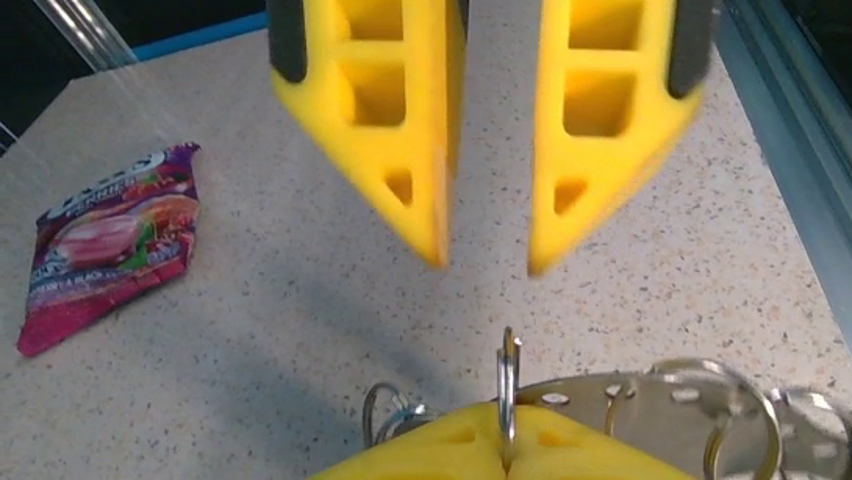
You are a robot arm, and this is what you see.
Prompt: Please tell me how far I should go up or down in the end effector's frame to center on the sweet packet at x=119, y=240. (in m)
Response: 0.130 down

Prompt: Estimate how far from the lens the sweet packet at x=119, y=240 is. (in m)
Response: 0.418

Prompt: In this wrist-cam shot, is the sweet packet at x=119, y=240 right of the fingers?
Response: No

